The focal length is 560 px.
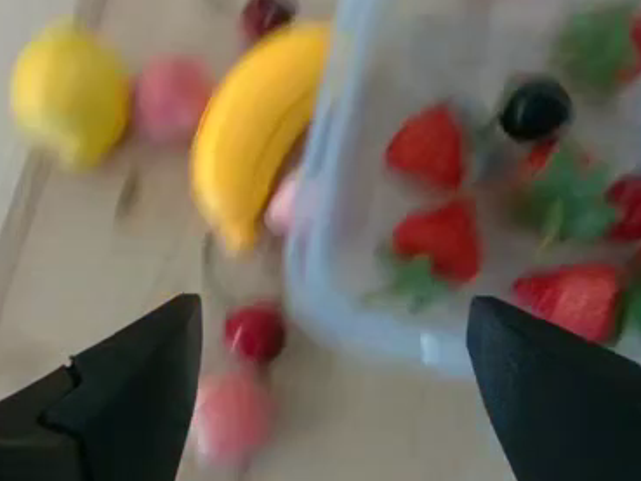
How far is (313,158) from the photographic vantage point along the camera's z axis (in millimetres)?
211

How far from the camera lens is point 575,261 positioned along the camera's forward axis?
0.720 feet

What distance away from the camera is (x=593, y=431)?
0.073 meters

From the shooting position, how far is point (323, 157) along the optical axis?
8.34 inches

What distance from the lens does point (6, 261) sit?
0.721ft

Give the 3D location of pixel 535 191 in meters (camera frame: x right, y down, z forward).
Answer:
(0.076, -0.018, 0.205)

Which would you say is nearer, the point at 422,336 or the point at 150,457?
the point at 150,457

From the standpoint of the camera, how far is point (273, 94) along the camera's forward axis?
0.670ft

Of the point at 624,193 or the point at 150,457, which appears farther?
the point at 624,193

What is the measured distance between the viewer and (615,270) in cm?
20.1

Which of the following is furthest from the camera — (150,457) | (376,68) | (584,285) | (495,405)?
(376,68)

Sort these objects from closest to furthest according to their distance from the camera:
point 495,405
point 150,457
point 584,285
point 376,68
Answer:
point 150,457, point 495,405, point 584,285, point 376,68

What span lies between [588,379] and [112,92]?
0.186 meters

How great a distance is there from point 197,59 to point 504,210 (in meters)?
0.142

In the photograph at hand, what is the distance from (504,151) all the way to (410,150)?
0.049 metres

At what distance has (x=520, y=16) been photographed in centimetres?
24.2

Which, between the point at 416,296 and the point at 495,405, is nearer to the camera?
the point at 495,405

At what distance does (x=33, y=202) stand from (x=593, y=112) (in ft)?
0.763

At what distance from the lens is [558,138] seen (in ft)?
0.693

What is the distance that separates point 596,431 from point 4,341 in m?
0.213

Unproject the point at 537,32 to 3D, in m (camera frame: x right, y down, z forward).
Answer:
(0.092, -0.089, 0.241)

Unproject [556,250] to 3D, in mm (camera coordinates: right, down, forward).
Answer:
(90, 4, 222)

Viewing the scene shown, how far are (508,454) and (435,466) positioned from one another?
123 millimetres
